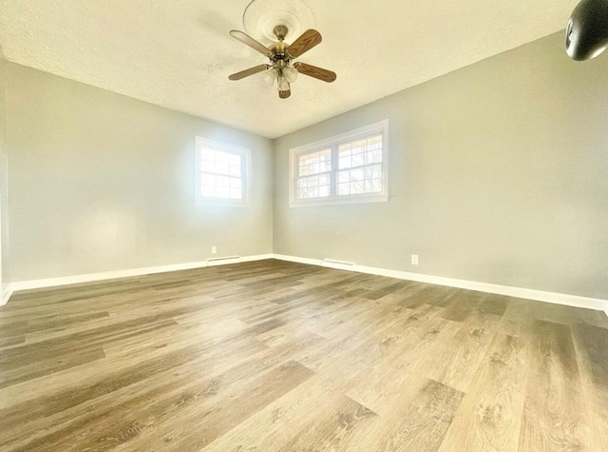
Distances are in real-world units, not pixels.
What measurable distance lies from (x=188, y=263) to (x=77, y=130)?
2278 millimetres

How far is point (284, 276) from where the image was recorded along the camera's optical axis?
3.30 meters

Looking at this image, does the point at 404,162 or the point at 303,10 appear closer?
the point at 303,10

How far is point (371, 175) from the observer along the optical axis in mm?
3551

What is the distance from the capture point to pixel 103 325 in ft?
5.50

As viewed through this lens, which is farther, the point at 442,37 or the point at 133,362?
the point at 442,37

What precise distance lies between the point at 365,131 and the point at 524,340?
308cm

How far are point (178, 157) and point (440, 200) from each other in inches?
155

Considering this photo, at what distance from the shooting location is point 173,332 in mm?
1578

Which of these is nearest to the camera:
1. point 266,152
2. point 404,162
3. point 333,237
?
point 404,162

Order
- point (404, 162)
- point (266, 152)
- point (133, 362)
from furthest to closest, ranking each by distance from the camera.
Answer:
point (266, 152), point (404, 162), point (133, 362)

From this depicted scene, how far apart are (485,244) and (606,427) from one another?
6.54 ft

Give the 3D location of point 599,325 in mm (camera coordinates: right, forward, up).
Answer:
(2193, 1690, -739)

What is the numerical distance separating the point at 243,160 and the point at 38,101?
275 centimetres

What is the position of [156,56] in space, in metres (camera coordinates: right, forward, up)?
(-1.62, 2.50, 1.85)

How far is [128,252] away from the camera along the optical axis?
3299 millimetres

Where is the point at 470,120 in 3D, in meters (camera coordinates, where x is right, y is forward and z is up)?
(1.93, 2.64, 1.22)

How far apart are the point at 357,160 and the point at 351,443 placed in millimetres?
3561

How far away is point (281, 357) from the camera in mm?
1292

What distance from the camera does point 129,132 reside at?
3.29 metres

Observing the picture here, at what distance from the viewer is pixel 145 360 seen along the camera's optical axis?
49.4 inches

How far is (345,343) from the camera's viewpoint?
1441 millimetres

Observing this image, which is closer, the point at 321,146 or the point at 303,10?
the point at 303,10
